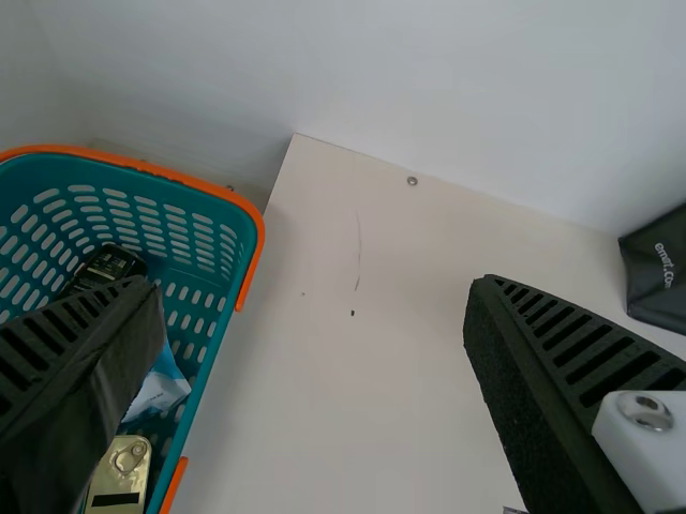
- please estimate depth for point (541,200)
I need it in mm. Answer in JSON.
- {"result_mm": 575}
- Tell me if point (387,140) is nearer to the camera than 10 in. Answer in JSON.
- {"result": false}
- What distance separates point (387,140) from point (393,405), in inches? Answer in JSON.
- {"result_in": 12.7}
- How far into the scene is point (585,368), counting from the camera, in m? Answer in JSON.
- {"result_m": 0.078}
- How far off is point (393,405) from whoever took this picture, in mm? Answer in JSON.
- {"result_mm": 427}
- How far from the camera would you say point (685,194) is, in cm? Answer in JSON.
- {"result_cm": 51.4}
